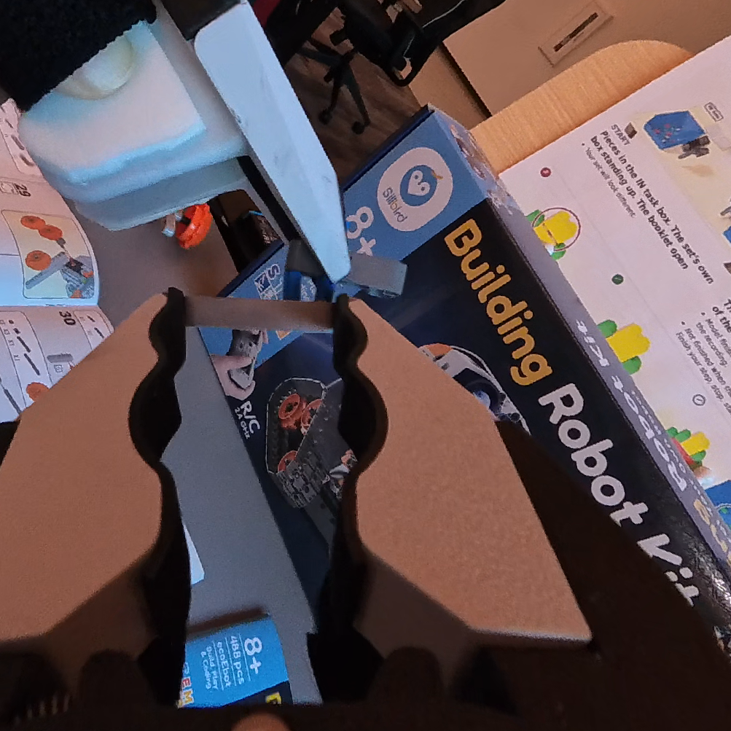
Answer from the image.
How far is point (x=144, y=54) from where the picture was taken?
From the viewpoint of this photo, point (x=144, y=54) is 12.0 cm away.
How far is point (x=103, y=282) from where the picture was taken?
From the viewpoint of this photo, point (x=103, y=282) is 37.5 cm away.
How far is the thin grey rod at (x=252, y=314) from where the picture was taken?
From the viewpoint of this photo, the thin grey rod at (x=252, y=314) is 14.5 cm away.
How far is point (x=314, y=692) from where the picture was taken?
From the viewpoint of this photo, point (x=314, y=692) is 35.6 cm away.
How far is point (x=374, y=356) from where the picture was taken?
From the viewpoint of this photo, point (x=374, y=356) is 11.0 cm away.
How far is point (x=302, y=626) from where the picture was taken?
From the viewpoint of this photo, point (x=302, y=626) is 37.2 cm away.
